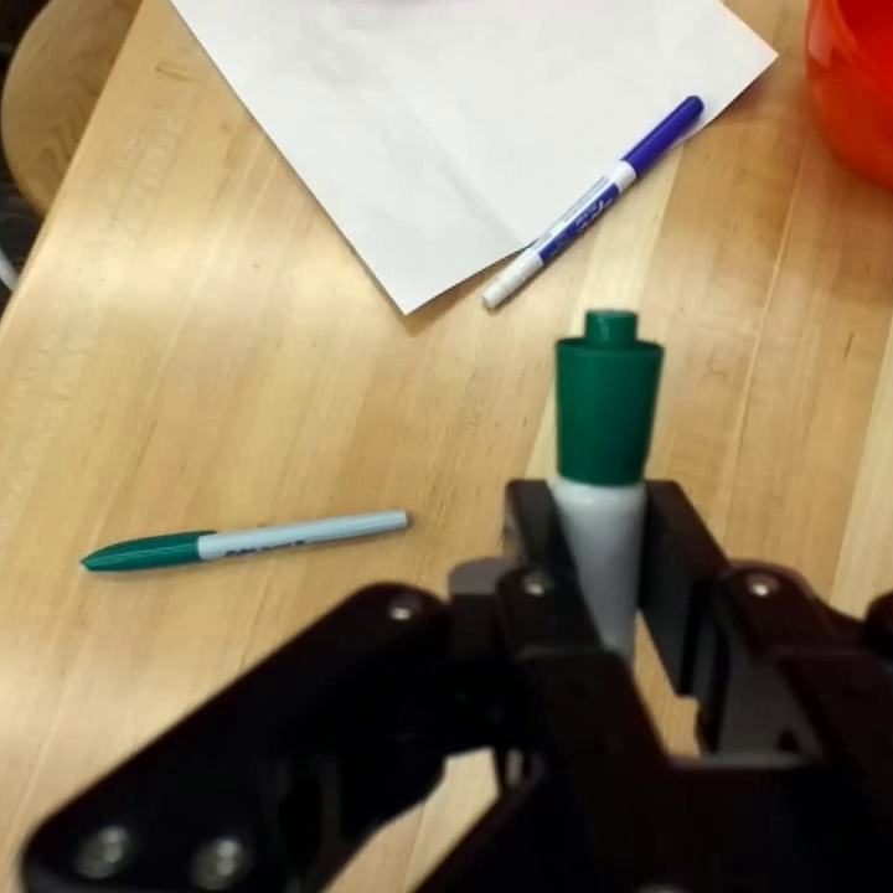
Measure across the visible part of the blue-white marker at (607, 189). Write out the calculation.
Actual span ≈ 13.8 cm
Edges: (485, 304), (701, 102)
Apparent span = √((701 − 485)² + (304 − 102)²) = 296 px
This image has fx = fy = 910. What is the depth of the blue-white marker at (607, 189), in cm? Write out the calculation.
Distance from the camera = focal length × actual span / apparent span = 910 × 13.8 / 296 = 42.4 cm
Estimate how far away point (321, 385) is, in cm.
41.7
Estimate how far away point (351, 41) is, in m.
0.457
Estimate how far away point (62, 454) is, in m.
0.418
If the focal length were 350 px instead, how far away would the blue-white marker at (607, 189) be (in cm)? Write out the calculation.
Distance from the camera = focal length × actual span / apparent span = 350 × 13.8 / 296 = 16.3 cm
